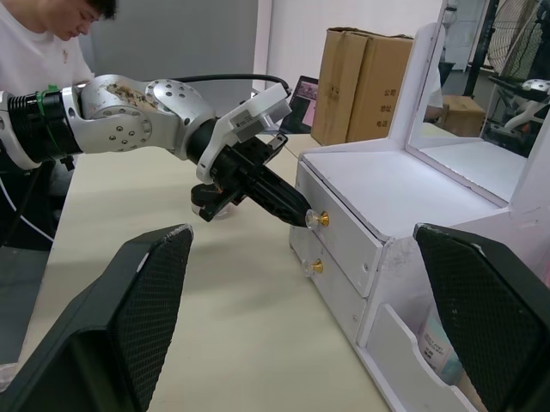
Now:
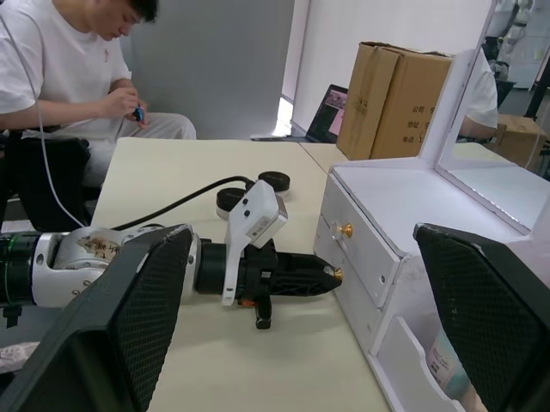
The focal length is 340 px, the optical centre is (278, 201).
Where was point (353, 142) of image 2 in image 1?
[327, 131]
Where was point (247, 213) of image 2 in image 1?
moved
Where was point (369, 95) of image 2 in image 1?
[339, 82]
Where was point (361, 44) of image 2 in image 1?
[329, 30]
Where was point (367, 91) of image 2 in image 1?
[337, 77]
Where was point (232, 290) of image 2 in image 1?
moved
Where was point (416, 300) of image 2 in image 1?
[400, 285]
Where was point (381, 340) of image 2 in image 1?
[368, 329]
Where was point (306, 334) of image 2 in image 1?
[290, 330]
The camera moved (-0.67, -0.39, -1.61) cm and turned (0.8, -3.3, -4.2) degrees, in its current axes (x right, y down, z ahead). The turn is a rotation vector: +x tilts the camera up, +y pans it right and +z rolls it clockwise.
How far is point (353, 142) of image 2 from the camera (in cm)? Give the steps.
Match in image 1: (327, 131)
Lens distortion: small
With the camera's turn undone = (327, 131) rotated by (-0.8, 3.3, 4.2) degrees = (352, 140)
Disparity in y = 140 - 142 = -2 px, too small to triangulate
Depth by eye ≈ 73.3 cm
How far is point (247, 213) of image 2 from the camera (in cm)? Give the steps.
Match in image 1: it moved, so can't triangulate
Depth by eye ≈ 28.8 cm
